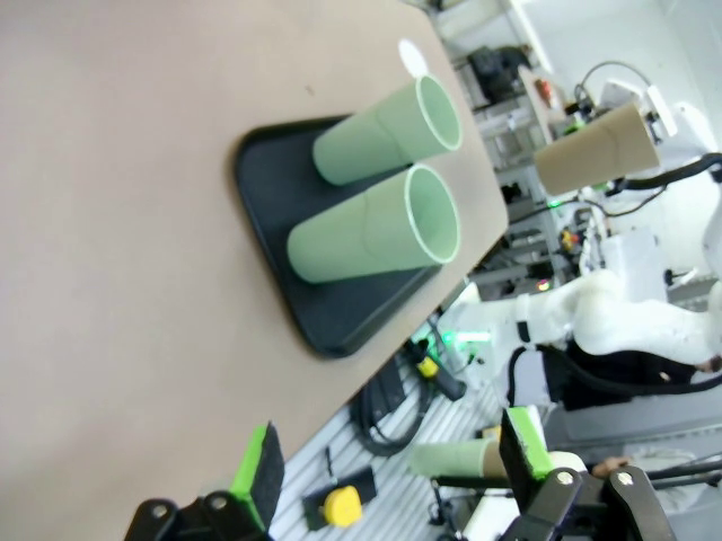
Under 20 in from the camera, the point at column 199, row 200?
yep
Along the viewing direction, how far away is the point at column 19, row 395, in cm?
It's about 20.5 cm away.
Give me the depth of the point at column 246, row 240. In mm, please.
Around 385 mm.
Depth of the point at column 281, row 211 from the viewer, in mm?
It's 423 mm away.
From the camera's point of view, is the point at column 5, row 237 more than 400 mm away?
nope
